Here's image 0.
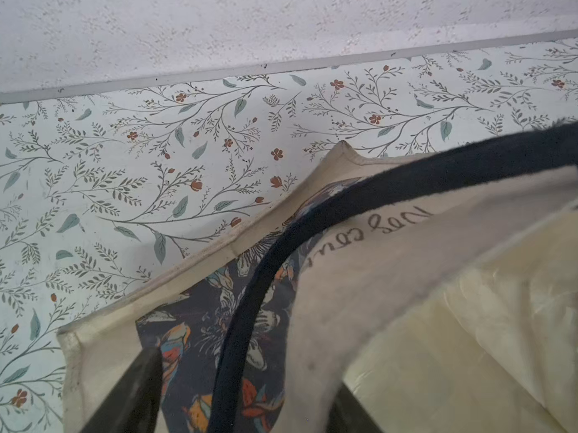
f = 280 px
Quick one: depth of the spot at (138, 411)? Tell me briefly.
6.8 centimeters, roughly.
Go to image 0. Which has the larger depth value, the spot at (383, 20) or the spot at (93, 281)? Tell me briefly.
The spot at (383, 20).
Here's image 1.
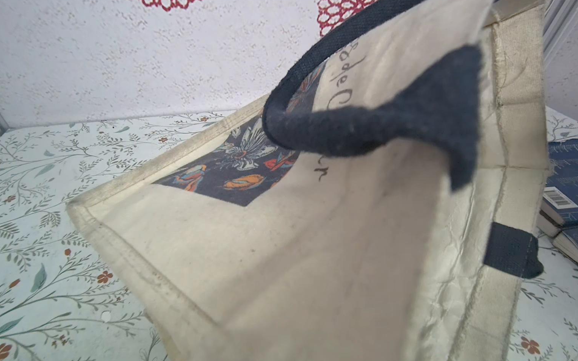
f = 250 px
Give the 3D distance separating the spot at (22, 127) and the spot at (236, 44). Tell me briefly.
Straight line: 46.7 centimeters.
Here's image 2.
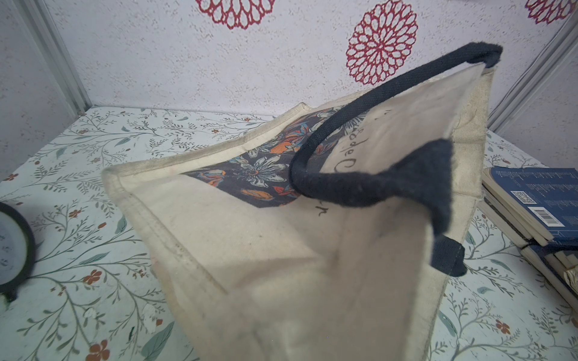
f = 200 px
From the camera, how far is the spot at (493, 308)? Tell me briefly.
24.8 centimeters or so.
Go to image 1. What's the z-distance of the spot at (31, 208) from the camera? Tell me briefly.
About 31.8 centimeters from the camera.
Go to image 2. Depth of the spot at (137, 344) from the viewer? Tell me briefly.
Somewhere near 19.0 centimeters.
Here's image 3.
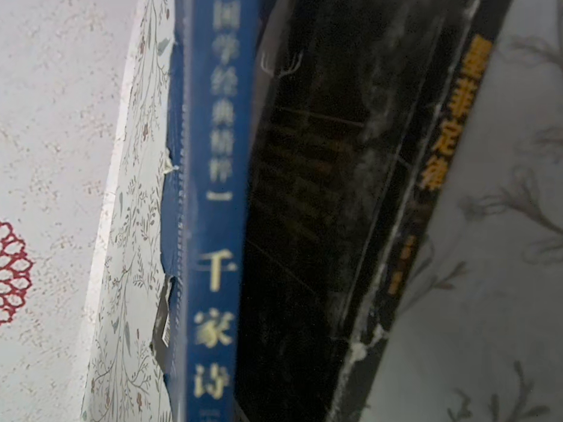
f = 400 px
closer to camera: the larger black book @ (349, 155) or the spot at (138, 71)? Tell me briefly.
The larger black book @ (349, 155) is in front.
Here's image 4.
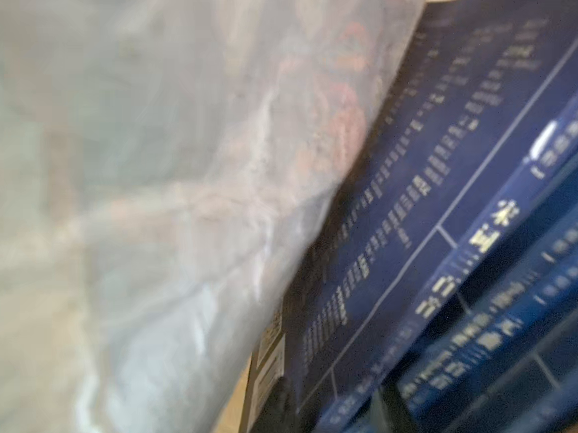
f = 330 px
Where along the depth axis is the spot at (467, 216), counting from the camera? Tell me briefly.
Somewhere near 7.4 centimeters.
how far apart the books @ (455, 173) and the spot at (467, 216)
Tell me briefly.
About 1.4 centimeters.
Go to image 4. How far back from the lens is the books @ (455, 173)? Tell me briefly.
Looks like 8.3 centimeters.
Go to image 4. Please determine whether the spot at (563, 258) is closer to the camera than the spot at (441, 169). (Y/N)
Y
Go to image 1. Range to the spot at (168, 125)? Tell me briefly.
Depth: 48.0 centimeters.
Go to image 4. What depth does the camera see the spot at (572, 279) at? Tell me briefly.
The spot at (572, 279) sits about 7.0 centimeters away.
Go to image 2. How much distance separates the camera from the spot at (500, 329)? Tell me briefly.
It's 23.1 centimeters away.
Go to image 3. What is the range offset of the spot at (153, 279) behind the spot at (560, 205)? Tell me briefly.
The gap is 20.9 centimeters.
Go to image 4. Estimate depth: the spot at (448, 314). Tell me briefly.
Approximately 8.5 centimeters.
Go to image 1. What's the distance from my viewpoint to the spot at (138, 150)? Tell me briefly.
42.0 centimeters.
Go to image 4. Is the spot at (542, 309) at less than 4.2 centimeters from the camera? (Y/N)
N
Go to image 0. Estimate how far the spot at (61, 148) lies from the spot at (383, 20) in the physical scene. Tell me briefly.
Estimated: 51.4 centimeters.
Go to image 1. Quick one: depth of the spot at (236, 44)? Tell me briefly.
About 49.5 centimeters.
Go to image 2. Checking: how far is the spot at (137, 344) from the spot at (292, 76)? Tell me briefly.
I get 53.9 centimeters.
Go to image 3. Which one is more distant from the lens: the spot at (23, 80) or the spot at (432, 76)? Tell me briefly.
The spot at (23, 80) is further away.
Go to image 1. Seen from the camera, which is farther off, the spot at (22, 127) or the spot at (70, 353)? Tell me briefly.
It's the spot at (22, 127).
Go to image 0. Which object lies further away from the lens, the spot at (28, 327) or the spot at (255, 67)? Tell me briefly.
Farther: the spot at (255, 67)
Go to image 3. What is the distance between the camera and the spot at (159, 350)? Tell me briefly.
The spot at (159, 350) sits about 26.8 centimeters away.
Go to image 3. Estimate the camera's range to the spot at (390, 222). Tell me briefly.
12.1 centimeters from the camera.
